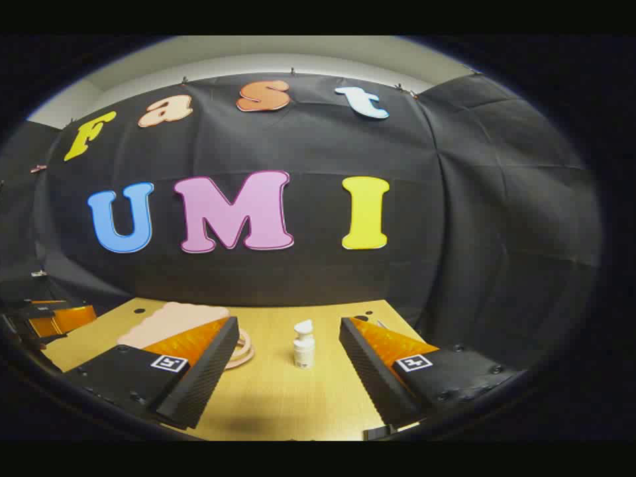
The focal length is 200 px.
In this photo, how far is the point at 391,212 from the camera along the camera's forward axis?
642mm

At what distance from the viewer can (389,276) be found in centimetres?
70.9

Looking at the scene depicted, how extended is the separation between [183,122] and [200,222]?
43.1 cm

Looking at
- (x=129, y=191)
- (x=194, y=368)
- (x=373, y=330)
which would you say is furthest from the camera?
(x=129, y=191)

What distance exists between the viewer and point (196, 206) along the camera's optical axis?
527 mm

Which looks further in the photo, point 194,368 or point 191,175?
point 191,175

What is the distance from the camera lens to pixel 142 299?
548 mm

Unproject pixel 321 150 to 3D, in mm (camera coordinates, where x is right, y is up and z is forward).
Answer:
(22, 304, 550)

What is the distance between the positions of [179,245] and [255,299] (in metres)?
0.341

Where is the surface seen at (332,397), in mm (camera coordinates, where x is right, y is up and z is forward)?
(53, -357, 273)

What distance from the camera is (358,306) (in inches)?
27.84

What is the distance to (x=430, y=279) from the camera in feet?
2.460

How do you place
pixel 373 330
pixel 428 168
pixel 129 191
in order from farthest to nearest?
1. pixel 428 168
2. pixel 129 191
3. pixel 373 330

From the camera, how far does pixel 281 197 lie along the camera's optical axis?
56.8 centimetres

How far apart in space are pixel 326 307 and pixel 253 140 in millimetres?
680

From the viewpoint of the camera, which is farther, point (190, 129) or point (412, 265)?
point (412, 265)

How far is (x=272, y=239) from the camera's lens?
599 mm

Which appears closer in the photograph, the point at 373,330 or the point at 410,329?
the point at 373,330

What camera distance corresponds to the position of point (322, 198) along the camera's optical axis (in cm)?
59.2

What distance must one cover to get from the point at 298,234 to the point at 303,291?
0.229m

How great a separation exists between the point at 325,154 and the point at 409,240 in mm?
441

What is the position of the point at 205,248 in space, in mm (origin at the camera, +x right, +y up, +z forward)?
(-356, -30, 570)

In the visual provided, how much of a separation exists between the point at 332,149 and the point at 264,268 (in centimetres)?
48.0
